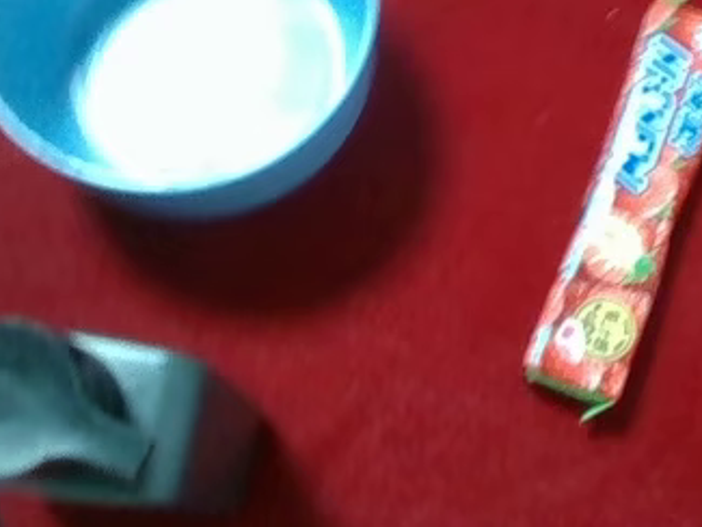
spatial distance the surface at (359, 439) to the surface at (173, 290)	7.3 centimeters
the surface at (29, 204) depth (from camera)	42.0 centimeters
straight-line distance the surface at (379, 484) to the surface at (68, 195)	13.2 centimeters
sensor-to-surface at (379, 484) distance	39.3 centimeters
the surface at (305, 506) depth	39.3 centimeters
